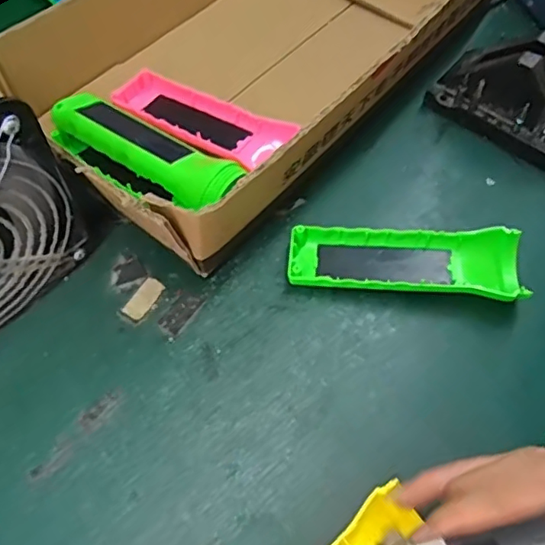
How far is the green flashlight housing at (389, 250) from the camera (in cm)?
38.6
